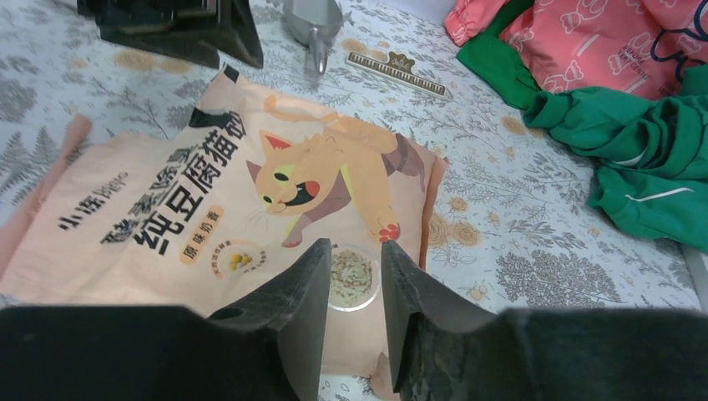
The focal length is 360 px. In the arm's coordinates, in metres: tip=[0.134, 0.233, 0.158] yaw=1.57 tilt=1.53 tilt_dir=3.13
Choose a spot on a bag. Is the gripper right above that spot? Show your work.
Bag: at (175, 220)
Where the gripper would land: (299, 351)
Gap right in the image ≈ -0.100 m
Gap up in the image ≈ 0.067 m
Image right, in the arm's axes = (cos(yaw), sin(yaw)) = (cos(1.57), sin(1.57)) = (0.001, 1.000)
Image up, in the arm's axes = (-sin(yaw), cos(yaw)) = (-1.000, 0.001)
Move = gap right * image right + gap up * image up = -0.100 * (0.001, 1.000) + 0.067 * (-1.000, 0.001) = (-0.067, -0.100) m
Target = tip + move = (0.134, 0.233) + (-0.067, -0.100) = (0.067, 0.133) m
Length of the move = sqrt((-0.067)^2 + (-0.100)^2) = 0.120 m
Lined up (within 0.02 m)? 0.120 >= 0.02, so no
